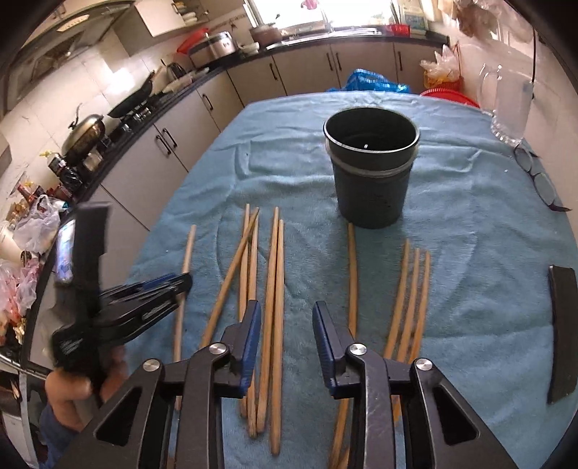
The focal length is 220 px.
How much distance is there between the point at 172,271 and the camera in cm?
26.6

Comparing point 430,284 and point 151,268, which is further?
point 151,268

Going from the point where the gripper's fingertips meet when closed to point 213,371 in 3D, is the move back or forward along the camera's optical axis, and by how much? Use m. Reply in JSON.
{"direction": "back", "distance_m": 0.062}

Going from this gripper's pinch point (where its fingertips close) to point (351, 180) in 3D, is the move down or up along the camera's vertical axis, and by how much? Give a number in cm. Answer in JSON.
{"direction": "up", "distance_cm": 9.4}

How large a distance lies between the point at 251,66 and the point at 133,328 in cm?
158.5

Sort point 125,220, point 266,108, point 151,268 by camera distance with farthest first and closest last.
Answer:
point 125,220
point 266,108
point 151,268

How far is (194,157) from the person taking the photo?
1.094m

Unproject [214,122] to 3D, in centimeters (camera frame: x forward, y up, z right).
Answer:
(117.5, 79.0, -43.7)

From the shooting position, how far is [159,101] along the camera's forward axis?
0.965m

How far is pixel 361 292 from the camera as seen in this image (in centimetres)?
18.9

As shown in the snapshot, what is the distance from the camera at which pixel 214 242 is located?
270 mm

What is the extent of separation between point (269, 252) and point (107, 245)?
33.51 inches

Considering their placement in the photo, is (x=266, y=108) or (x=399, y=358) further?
(x=266, y=108)

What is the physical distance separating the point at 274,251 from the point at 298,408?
155mm

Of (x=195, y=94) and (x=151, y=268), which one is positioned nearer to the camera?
(x=151, y=268)

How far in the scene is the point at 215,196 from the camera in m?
0.318

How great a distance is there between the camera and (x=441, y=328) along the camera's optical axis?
5.80 inches

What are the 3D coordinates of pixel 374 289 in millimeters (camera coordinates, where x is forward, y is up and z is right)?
(186, -36, 81)

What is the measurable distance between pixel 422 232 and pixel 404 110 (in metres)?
0.295

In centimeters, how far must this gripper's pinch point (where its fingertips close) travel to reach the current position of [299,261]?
9.8

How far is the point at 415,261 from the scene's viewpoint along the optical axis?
0.184 m

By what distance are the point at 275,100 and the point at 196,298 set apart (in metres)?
0.505

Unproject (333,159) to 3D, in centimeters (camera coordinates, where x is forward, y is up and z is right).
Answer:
(17.2, 7.5, 4.0)

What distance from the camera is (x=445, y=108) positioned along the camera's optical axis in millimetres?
303

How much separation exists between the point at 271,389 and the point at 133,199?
96.6cm

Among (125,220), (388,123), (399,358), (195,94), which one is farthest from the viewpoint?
(195,94)

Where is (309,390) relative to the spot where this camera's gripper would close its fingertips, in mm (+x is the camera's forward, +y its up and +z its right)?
(26, -80, 19)
